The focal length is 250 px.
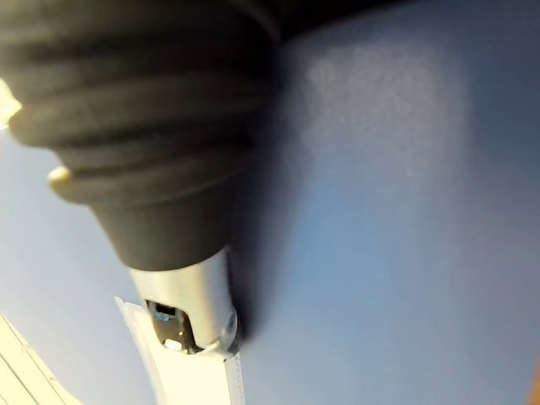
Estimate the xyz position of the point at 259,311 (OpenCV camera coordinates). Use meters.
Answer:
(-0.002, 0.051, 0.129)

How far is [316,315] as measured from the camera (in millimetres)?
113

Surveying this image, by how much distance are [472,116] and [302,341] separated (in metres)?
0.113

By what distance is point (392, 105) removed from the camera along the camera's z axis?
0.079 meters

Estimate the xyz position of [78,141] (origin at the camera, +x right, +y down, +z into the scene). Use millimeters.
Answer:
(-44, -17, 60)

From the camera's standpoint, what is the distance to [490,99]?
6.8 centimetres

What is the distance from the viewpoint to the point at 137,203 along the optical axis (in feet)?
0.215

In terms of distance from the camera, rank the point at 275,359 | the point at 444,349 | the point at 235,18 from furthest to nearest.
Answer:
the point at 275,359 → the point at 444,349 → the point at 235,18

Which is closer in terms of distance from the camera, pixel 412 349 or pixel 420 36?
pixel 420 36

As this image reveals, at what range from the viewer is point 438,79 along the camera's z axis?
0.072 metres

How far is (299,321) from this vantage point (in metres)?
0.119

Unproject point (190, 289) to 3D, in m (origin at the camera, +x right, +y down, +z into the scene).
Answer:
(-0.024, 0.026, 0.085)

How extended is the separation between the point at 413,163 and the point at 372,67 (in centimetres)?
3.2

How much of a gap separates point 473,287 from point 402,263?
0.024 meters

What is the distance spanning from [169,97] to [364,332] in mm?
113

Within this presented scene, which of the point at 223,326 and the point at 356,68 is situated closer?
the point at 356,68

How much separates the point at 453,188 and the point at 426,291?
39 mm

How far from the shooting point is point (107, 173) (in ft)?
0.205

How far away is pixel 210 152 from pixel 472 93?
74mm

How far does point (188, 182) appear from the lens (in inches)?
2.53

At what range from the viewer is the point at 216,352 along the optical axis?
0.337 feet

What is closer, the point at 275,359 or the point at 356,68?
the point at 356,68

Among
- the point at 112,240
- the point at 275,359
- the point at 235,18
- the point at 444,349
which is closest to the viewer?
the point at 235,18
